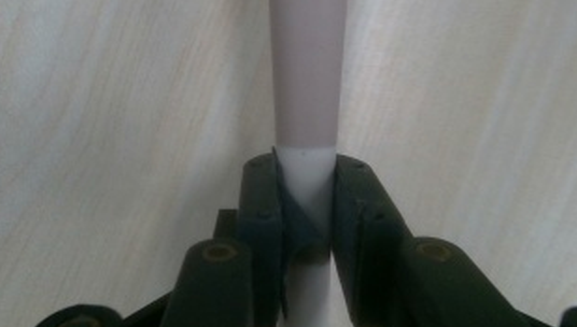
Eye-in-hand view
**When you look at this photo, can you tell me which of the two, point <544, 212> or point <127, 4>, is positioned farther away from the camera that took it? Return JSON.**
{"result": "point <544, 212>"}

**How far apart, point to point, are point <127, 4> and point <434, 182> (millimetres)? Return JSON.**
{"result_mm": 97}

**What's the distance to point <434, 182> from the camera position (millimetres)? Return JSON.**
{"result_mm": 121}

**At what distance from the camera does point <215, 139> appear (millimetres)? Return JSON.**
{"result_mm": 109}

**What is the distance between point <193, 200> and point <56, 111>, measured point to point (millimetres)? Return JSON.**
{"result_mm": 42}

